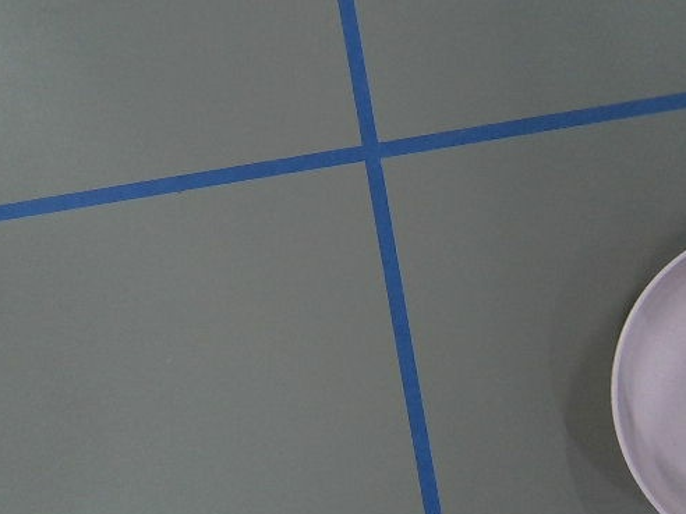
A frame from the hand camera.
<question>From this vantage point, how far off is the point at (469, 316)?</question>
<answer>15.9 inches</answer>
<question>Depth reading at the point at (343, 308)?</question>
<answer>15.9 inches</answer>
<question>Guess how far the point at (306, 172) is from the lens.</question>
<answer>16.1 inches</answer>
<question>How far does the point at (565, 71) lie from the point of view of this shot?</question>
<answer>16.4 inches</answer>
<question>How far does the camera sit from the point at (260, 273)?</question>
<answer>15.9 inches</answer>
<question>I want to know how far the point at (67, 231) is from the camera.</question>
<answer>15.8 inches</answer>
